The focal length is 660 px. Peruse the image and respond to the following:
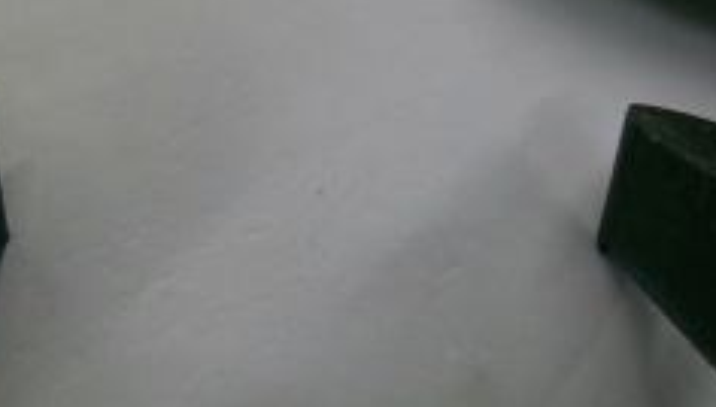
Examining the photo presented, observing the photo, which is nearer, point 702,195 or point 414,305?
point 702,195

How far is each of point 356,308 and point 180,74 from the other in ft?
0.152

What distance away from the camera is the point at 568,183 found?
0.109 m

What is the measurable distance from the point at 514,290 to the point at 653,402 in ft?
0.076

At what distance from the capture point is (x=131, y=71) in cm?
10.3

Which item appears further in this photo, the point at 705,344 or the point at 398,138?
the point at 398,138

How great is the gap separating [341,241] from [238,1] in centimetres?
4.6

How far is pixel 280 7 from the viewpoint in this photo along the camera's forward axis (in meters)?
0.112

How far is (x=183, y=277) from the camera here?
0.306 ft

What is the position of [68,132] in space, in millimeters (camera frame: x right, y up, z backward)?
(-45, 11, -97)

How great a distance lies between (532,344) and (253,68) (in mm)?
59

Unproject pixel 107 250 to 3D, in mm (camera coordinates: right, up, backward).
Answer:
(-36, -7, -93)

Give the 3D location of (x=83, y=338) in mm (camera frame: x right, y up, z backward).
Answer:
(-38, -19, -88)

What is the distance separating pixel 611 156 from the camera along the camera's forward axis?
0.369ft

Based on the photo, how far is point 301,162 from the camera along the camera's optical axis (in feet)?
0.337

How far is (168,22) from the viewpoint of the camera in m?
0.107

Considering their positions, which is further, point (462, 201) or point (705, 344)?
point (462, 201)

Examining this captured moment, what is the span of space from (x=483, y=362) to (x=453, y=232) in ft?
0.062

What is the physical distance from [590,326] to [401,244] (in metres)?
0.029

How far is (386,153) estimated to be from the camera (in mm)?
106

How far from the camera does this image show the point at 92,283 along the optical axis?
91 mm
